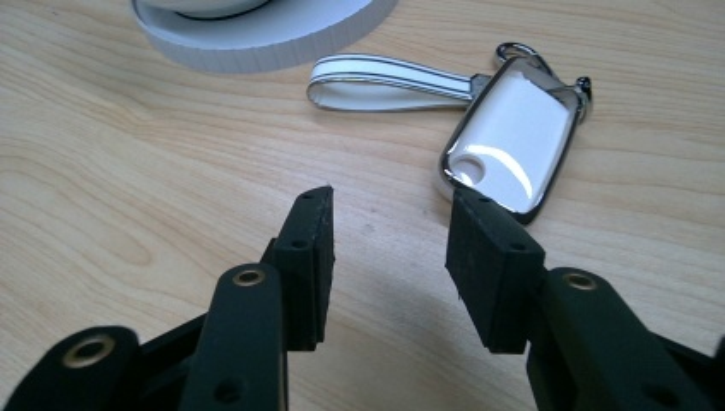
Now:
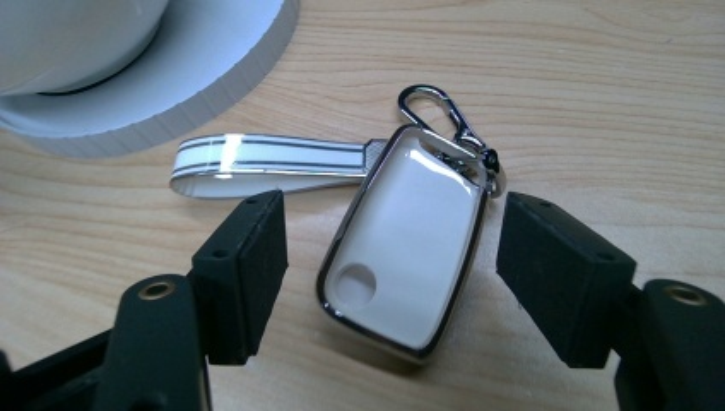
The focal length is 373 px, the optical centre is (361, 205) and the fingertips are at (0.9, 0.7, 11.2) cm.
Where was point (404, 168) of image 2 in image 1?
[509, 92]
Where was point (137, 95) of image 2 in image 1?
[274, 24]
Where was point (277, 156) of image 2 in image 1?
[404, 75]
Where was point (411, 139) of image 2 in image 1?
[516, 71]
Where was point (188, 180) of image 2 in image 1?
[322, 88]
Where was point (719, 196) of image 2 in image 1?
out of view
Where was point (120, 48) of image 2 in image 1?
out of view
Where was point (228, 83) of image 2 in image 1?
[351, 24]
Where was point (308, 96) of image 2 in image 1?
[414, 45]
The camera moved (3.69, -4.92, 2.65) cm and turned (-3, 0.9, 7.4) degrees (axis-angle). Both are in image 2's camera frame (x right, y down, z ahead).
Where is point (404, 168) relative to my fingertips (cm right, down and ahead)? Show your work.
Same point in image 1: (509, 92)
Lens distortion: small
With the camera's turn undone = (509, 92) rotated by (3, -0.9, -7.4) degrees = (488, 53)
Shift in y = 53 - 168 = -115 px
Pixels from centre = 53 - 205 = -152 px
Depth = (focal length * move down - pixels from centre * move ahead) / shift = (373 * (-4.92) - (-152) * 2.65) / (-115) = (-1835.16 - (-402.8)) / (-115) = -1432.36 / (-115) = 12.5 cm
Right of the camera = (x - centre x) * depth / focal length = (404 - 361) * 12.5 / 373 = 1.4 cm
Down from the camera = (y - centre y) * depth / focal length = (168 - 205) * 12.5 / 373 = -1.2 cm
Offset = (right, down, depth) - fingertips = (1.4, -1.2, 12.5) - (0.9, 0.7, 11.2) = (0.5, -1.9, 1.3) cm
Would the fingertips close on that exact spot? no
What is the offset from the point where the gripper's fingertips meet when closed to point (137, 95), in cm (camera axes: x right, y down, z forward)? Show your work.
Same point in image 1: (274, 24)
Lens distortion: small
With the camera's turn undone = (274, 24) rotated by (3, -0.9, -7.4) degrees = (241, 12)
Shift in x = 241 - 137 = 104 px
Pixels from centre = 241 - 361 = -120 px
Depth = (focal length * move right - pixels from centre * move ahead) / shift = (373 * 3.69 - (-120) * 2.65) / 104 = (1376.37 - (-318)) / 104 = 1694.37 / 104 = 16.3 cm
Right of the camera = (x - centre x) * depth / focal length = (137 - 361) * 16.3 / 373 = -9.8 cm
Down from the camera = (y - centre y) * depth / focal length = (95 - 205) * 16.3 / 373 = -4.8 cm
Offset = (right, down, depth) - fingertips = (-9.8, -4.8, 16.3) - (0.9, 0.7, 11.2) = (-10.7, -5.5, 5.1) cm
Would the fingertips close on that exact spot? no
